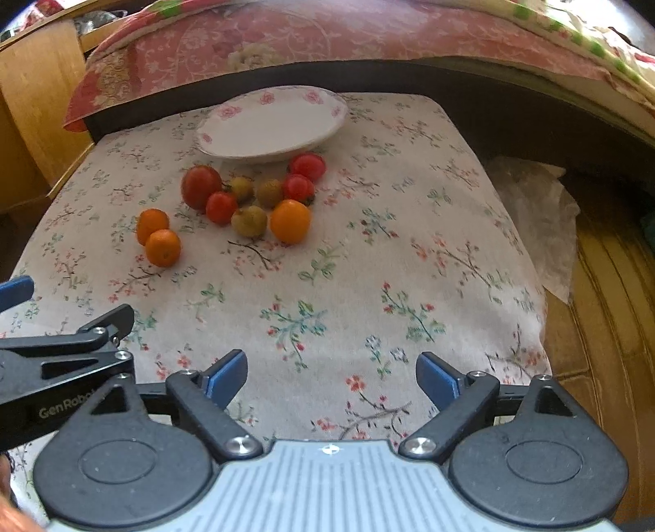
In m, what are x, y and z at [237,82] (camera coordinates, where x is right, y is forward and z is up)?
(-0.142, 0.379, 0.312)

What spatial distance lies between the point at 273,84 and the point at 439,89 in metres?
0.258

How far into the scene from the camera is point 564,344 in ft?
1.514

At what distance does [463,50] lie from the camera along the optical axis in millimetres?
327

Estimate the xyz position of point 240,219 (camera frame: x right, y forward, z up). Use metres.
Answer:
(-0.072, 0.237, 0.052)

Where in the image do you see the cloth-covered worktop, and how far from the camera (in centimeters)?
(369,287), 22.1 centimeters

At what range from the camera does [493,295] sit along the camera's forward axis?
206 millimetres

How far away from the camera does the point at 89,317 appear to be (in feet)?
0.695

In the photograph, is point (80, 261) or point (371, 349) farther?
point (80, 261)

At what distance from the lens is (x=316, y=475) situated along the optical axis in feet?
0.158

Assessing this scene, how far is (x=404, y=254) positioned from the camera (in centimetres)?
23.3

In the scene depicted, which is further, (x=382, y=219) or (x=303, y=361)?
(x=382, y=219)

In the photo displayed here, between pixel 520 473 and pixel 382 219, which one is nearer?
pixel 520 473

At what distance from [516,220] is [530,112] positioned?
23.8 centimetres

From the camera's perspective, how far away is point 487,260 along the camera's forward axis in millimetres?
226

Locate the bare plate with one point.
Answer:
(229, 147)

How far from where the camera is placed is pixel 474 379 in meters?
0.087

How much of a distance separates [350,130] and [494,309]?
0.863 ft

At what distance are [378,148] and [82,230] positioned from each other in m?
0.361
